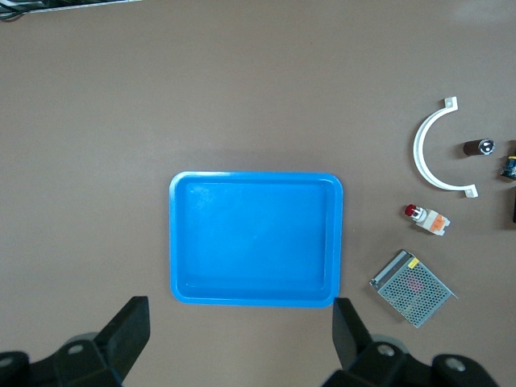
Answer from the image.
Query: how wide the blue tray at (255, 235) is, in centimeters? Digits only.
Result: 33.3
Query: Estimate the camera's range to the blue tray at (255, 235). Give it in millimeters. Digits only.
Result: 632
